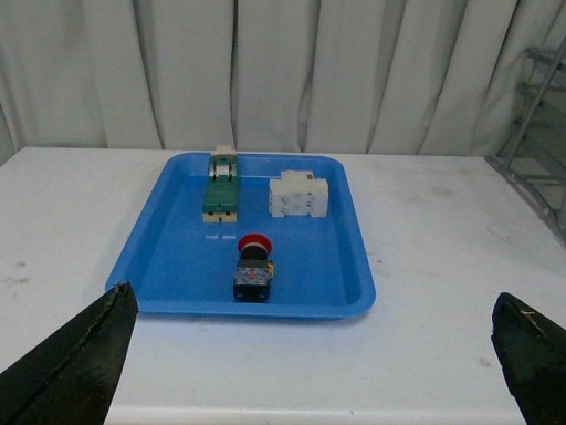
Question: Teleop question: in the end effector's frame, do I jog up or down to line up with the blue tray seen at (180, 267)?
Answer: Move down.

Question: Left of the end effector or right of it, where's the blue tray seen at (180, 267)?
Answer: Confirmed: left.

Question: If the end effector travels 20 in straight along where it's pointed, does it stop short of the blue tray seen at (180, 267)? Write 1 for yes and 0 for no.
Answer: 0

